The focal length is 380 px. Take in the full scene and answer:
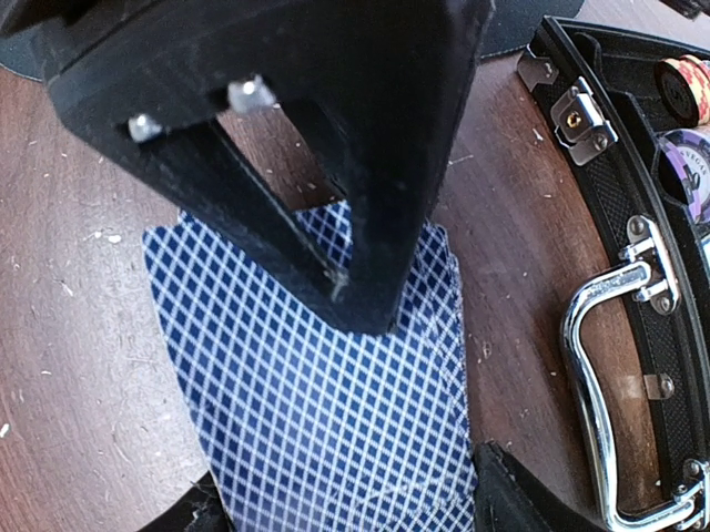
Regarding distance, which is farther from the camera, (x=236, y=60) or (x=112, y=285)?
(x=112, y=285)

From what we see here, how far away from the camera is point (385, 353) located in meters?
0.086

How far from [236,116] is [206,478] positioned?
0.364ft

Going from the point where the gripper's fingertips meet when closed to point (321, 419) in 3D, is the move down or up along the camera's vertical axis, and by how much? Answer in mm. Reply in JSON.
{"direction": "up", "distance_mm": 21}

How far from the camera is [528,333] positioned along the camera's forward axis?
0.115m

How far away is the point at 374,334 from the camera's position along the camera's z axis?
87 millimetres

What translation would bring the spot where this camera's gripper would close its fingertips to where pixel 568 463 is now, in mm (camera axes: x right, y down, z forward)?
(72, 16, 14)

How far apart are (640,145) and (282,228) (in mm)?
120

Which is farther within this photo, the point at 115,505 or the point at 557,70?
the point at 557,70

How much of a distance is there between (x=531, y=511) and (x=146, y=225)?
12.8cm

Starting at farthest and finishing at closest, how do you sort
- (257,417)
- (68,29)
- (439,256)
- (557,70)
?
(557,70), (439,256), (257,417), (68,29)

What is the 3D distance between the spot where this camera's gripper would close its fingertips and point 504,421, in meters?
0.047

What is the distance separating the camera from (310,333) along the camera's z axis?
0.082 m

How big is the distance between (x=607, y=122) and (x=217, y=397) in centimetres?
14.1

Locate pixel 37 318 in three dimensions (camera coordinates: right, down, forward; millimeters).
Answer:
(-108, 19, 93)

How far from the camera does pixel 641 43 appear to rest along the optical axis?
12.7 centimetres

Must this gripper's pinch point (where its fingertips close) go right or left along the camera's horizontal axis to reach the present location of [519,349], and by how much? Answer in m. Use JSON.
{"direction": "right", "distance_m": 0.050}

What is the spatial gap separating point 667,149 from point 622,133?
0.021 meters

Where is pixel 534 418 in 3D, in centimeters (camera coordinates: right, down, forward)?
(5.7, 5.1, 10.8)

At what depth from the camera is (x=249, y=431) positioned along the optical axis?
69 millimetres

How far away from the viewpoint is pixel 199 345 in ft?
0.231

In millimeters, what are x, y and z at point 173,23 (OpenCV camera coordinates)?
(-20, -25, 31)

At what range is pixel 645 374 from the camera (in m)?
0.116

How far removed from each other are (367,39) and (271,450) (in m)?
0.074

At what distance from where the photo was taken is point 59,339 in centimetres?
9.3

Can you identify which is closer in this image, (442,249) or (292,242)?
(292,242)

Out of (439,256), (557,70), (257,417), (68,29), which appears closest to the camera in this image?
(68,29)
